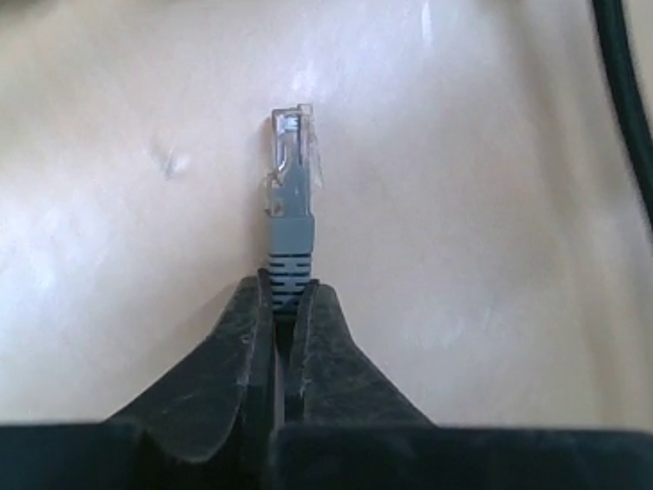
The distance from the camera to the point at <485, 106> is 158 mm.
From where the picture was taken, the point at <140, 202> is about 148 mm away.
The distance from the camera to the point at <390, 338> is 158 mm.
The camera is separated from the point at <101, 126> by 145 mm.
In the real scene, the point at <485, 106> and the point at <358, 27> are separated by 34 mm, point to point.
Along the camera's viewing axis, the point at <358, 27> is 152 mm out.
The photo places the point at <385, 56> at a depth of 154 mm.
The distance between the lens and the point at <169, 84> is 147 mm.
